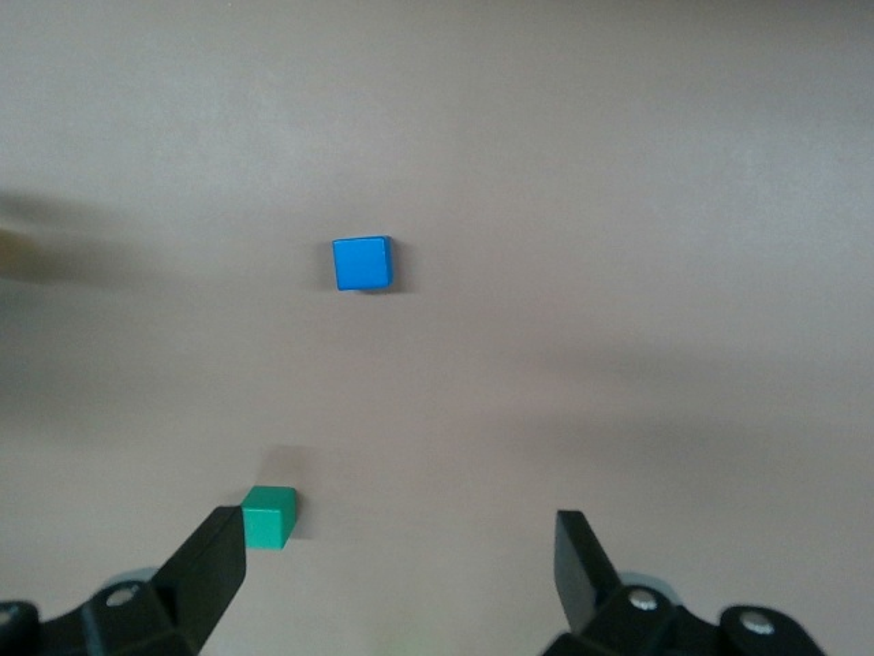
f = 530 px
[request] How wide is the saturated blue block at (362, 258), for grasping purposes, in centimetres?
[reply] 5.5 centimeters.
[request] Camera distance of the saturated blue block at (362, 258), in centimetres?
[reply] 50.9 centimeters.
[request] How much distance lies between the green cube at (268, 506) and the saturated blue block at (362, 258), point to point, in centimetres?
[reply] 29.3 centimeters.
[request] Range to the green cube, in centimetres?
[reply] 57.7 centimeters.
